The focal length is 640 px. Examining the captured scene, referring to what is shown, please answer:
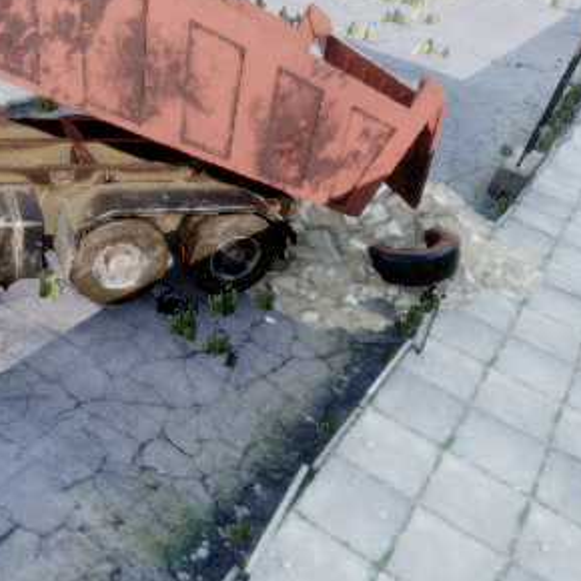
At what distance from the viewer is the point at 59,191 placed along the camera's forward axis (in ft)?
24.9

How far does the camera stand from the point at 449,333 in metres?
9.73

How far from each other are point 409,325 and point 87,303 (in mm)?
4475

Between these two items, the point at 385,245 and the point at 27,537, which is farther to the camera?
the point at 385,245

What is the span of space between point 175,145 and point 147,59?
0.98 meters

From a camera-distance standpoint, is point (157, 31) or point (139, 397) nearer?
point (157, 31)

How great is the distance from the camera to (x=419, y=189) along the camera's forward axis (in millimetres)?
9174

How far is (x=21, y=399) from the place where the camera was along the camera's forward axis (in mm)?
6541

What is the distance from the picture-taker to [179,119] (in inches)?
270

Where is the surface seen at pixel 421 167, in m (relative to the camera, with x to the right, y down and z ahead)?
(1.66, -1.59, 9.05)

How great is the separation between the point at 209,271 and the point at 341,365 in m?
2.13

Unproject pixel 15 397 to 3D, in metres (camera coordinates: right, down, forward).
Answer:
(-3.00, 1.17, 6.54)

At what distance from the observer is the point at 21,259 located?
22.6ft

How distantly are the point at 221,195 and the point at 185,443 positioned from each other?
3.27 m

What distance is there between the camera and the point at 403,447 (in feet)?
24.8

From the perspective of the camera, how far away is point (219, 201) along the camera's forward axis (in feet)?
26.6

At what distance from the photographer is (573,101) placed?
20.7 m

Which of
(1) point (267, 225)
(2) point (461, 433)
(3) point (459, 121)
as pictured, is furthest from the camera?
(3) point (459, 121)

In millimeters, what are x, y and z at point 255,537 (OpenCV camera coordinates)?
(-348, 2383, 6000)

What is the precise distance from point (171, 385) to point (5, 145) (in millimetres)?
3592

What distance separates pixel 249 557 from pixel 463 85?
18.2 meters

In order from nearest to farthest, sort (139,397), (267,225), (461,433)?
(139,397), (461,433), (267,225)
